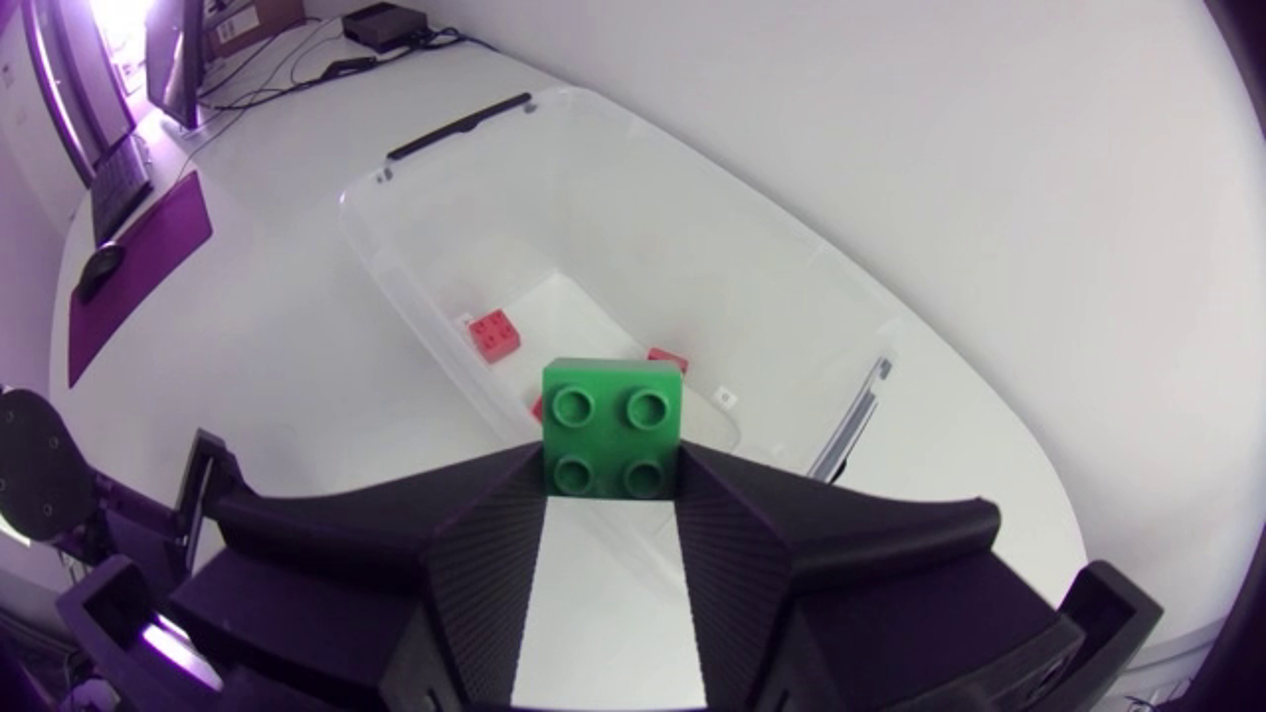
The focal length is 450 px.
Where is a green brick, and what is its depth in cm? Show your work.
Pixel: (616, 428)
Edge pixels: (542, 429), (681, 429)
Span in pixels = 681 - 542 = 139 px
Real span ≈ 3.0 cm
Depth = focal length * real span / span in pixels = 450 * 3.0 / 139 = 9.7 cm
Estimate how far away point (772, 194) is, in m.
0.526
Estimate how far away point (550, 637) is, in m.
0.256
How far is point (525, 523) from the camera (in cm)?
8.2
